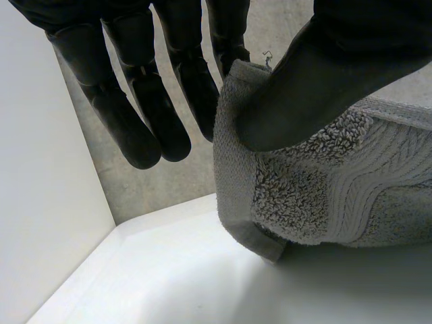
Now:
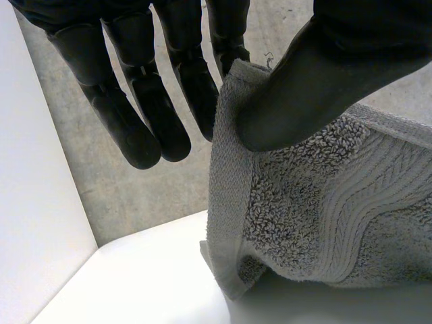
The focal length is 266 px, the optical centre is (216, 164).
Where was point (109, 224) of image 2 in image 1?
[127, 203]
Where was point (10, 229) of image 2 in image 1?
[34, 201]
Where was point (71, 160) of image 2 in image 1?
[89, 138]
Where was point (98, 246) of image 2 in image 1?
[116, 224]
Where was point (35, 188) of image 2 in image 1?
[56, 163]
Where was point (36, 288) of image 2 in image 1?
[59, 259]
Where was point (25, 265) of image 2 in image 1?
[49, 237]
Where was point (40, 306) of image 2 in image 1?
[63, 277]
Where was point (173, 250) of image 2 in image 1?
[192, 228]
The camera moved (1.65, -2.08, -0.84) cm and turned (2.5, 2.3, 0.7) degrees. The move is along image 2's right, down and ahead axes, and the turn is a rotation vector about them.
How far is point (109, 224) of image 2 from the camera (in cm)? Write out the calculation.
Same point in image 1: (127, 203)
Lens distortion: small
Without the rotation = (127, 203) rotated by (-2.5, -2.3, -0.7) degrees = (115, 217)
Parallax in y = 217 - 224 = -7 px, too small to triangulate
Depth by eye ≈ 65.7 cm
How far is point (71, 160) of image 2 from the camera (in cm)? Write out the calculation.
Same point in image 1: (89, 138)
Lens distortion: small
Without the rotation = (89, 138) rotated by (-2.5, -2.3, -0.7) degrees = (76, 151)
Parallax in y = 151 - 160 = -9 px, too small to triangulate
Depth by eye ≈ 63.9 cm
